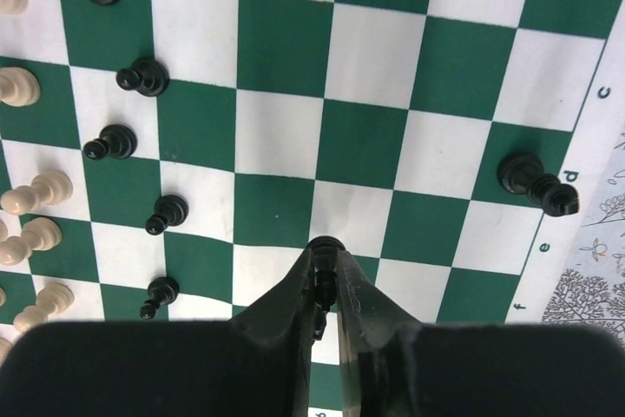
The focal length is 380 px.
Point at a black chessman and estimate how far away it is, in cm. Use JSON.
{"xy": [523, 177], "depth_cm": 16.0}
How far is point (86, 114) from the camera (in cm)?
16.7
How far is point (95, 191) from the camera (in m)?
0.181
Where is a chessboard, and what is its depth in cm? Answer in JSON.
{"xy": [342, 113], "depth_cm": 16.4}
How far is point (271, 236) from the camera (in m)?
0.187
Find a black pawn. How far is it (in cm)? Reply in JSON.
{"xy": [170, 206], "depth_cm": 17.7}
